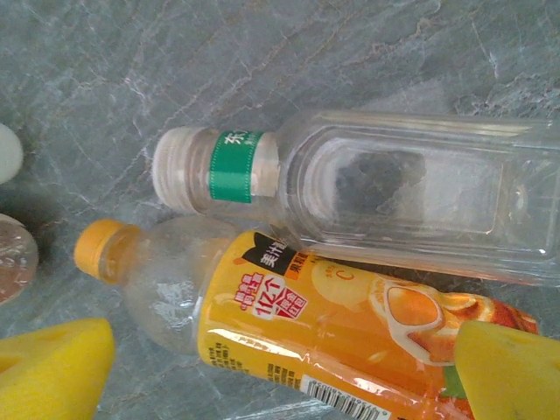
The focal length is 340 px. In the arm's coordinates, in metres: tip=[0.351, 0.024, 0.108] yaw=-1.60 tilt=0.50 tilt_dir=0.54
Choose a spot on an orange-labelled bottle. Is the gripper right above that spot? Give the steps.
Orange-labelled bottle: at (332, 323)
Going straight down, the gripper lands at: (312, 297)
Gap right in the picture ≈ 0.007 m
Gap up in the picture ≈ -0.009 m
Picture right, in the arm's axes = (cos(yaw), sin(yaw)) = (cos(-1.60), sin(-1.60)) = (-0.029, -1.000)
Picture up, in the arm's axes = (-sin(yaw), cos(yaw)) = (1.000, -0.029)
Move = gap right · picture right + gap up · picture up = 0.007 · (-0.029, -1.000) + (-0.009) · (1.000, -0.029) = (-0.009, -0.007) m
New position = tip + move = (0.351, 0.024) + (-0.009, -0.007) = (0.342, 0.017) m
Length of the move = √((-0.009)² + (-0.007)²) = 0.011 m
Lined up (within 0.02 m)? 0.011 < 0.02, so yes
